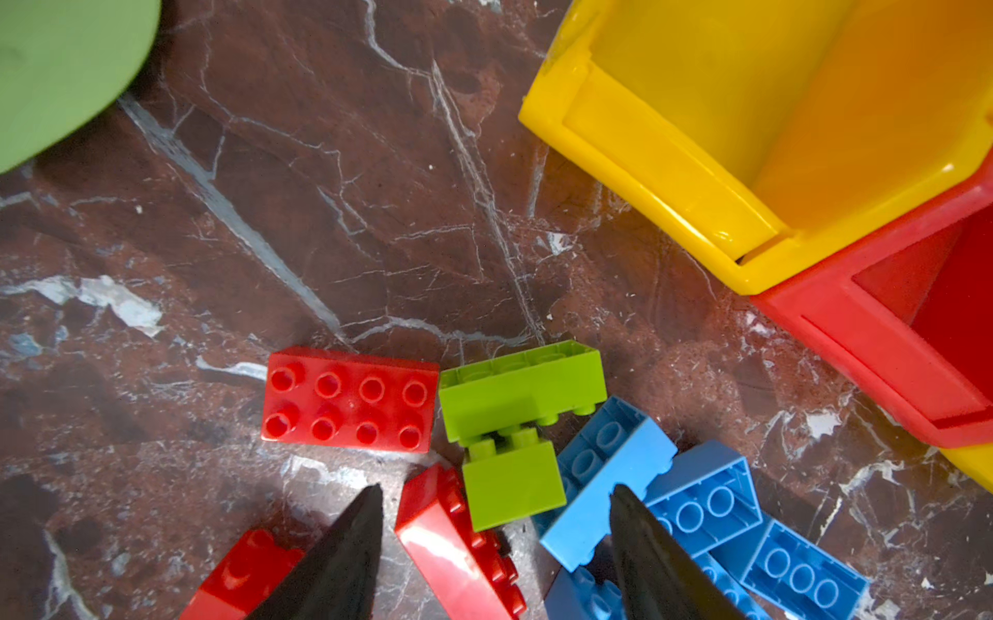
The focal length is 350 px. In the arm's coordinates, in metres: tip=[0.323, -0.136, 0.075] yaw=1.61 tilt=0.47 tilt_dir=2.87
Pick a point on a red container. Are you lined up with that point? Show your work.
Red container: pixel (905, 334)
Where the gripper would land: (480, 469)
Gap right in the picture ≈ 0.171 m
Gap up in the picture ≈ 0.039 m
Picture right, in the arm's axes = (cos(yaw), sin(yaw)) = (cos(1.61), sin(1.61)) = (-0.039, 0.999)
Picture up, in the arm's axes = (-sin(yaw), cos(yaw)) = (-0.999, -0.039)
Move = gap right × picture right + gap up × picture up = 0.171 × (-0.039, 0.999) + 0.039 × (-0.999, -0.039) = (-0.046, 0.169) m
Target = tip + move = (0.323, -0.136) + (-0.046, 0.169) = (0.277, 0.033) m
Distance to move = √((-0.046)² + 0.169²) = 0.175 m
Lined up (within 0.02 m)? 0.175 ≥ 0.02, so no
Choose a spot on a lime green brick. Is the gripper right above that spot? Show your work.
Lime green brick: pixel (512, 390)
Where the gripper would land: (480, 469)
Gap right in the picture ≈ 0.014 m
Gap up in the picture ≈ 0.021 m
Picture right, in the arm's axes = (cos(yaw), sin(yaw)) = (cos(1.61), sin(1.61)) = (-0.039, 0.999)
Picture up, in the arm's axes = (-sin(yaw), cos(yaw)) = (-0.999, -0.039)
Move = gap right × picture right + gap up × picture up = 0.014 × (-0.039, 0.999) + 0.021 × (-0.999, -0.039) = (-0.022, 0.013) m
Target = tip + move = (0.323, -0.136) + (-0.022, 0.013) = (0.301, -0.123) m
Distance to move = √((-0.022)² + 0.013²) = 0.026 m
Lined up (within 0.02 m)? 0.026 ≥ 0.02, so no
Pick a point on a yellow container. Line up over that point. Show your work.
Yellow container: pixel (773, 121)
Where the gripper would land: (480, 469)
Gap right in the picture ≈ 0.152 m
Gap up in the picture ≈ 0.135 m
Picture right, in the arm's axes = (cos(yaw), sin(yaw)) = (cos(1.61), sin(1.61)) = (-0.039, 0.999)
Picture up, in the arm's axes = (-sin(yaw), cos(yaw)) = (-0.999, -0.039)
Move = gap right × picture right + gap up × picture up = 0.152 × (-0.039, 0.999) + 0.135 × (-0.999, -0.039) = (-0.141, 0.147) m
Target = tip + move = (0.323, -0.136) + (-0.141, 0.147) = (0.182, 0.011) m
Distance to move = √((-0.141)² + 0.147²) = 0.204 m
Already lined up (within 0.02 m)? 0.204 ≥ 0.02, so no
